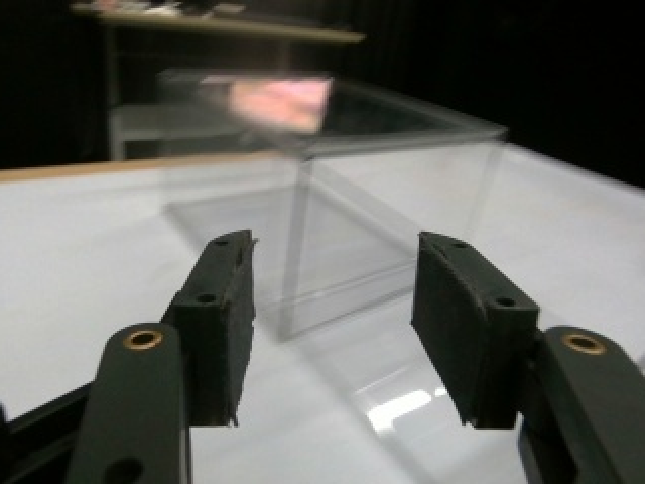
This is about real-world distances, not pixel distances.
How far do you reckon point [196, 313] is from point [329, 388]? 171 mm.
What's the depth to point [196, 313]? 69 mm.
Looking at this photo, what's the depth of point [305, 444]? 195 mm.
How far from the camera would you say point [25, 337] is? 220 mm.
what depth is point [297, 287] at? 251 mm.
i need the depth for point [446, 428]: 216 mm.
